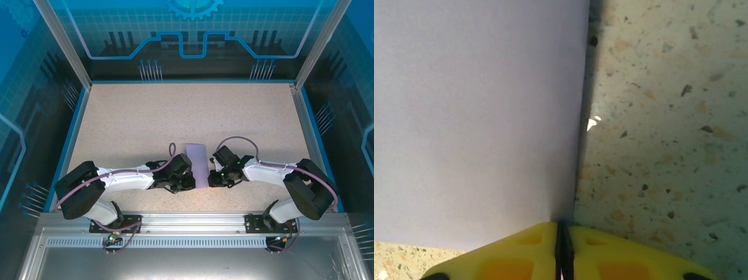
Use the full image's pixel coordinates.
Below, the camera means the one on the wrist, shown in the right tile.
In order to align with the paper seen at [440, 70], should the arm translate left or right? left
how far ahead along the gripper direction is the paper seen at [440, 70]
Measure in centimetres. 1.4 centimetres
